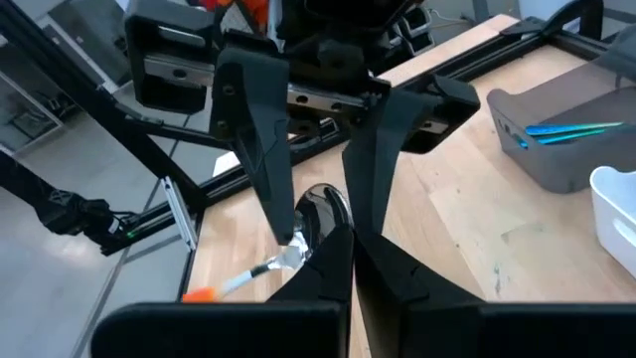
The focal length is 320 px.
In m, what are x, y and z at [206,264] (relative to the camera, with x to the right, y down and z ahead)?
(-0.199, 0.146, 0.563)

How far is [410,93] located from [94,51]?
208.07 inches

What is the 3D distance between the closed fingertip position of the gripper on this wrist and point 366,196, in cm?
4.6

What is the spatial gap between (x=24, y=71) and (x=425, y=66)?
5540 mm

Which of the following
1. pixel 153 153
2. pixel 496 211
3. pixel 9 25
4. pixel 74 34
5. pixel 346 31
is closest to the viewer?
pixel 346 31

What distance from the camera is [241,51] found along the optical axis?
0.134 meters

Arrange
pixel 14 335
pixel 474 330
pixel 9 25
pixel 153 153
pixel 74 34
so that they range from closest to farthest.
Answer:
pixel 474 330
pixel 9 25
pixel 153 153
pixel 14 335
pixel 74 34

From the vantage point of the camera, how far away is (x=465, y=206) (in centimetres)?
40.7

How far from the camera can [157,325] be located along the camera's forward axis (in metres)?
0.035

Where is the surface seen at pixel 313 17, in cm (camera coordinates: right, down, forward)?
(-0.3, -7.7, 15.2)

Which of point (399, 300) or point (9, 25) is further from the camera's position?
point (9, 25)

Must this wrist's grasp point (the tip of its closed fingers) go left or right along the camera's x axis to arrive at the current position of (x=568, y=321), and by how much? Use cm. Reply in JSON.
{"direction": "right", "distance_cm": 1.7}

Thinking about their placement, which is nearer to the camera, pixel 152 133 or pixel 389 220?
pixel 389 220

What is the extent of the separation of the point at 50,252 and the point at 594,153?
395.2 centimetres

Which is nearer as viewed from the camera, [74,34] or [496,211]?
[496,211]

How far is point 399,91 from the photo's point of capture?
16.0cm

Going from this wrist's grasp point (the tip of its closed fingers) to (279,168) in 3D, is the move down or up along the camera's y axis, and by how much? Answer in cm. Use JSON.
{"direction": "up", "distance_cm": 2.4}

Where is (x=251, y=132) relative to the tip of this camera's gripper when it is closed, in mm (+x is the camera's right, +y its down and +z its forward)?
(-44, -42, 51)

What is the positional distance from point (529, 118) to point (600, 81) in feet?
0.326

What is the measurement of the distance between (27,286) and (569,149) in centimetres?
373.9

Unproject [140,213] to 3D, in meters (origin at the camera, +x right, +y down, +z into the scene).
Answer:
(-0.432, 0.079, 0.772)

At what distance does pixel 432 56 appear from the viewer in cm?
68.3

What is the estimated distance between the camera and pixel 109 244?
72.6cm

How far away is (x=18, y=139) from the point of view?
4.326m

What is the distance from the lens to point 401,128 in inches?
6.38

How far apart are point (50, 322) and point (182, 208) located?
2.377 m

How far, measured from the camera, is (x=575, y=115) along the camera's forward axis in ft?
1.379
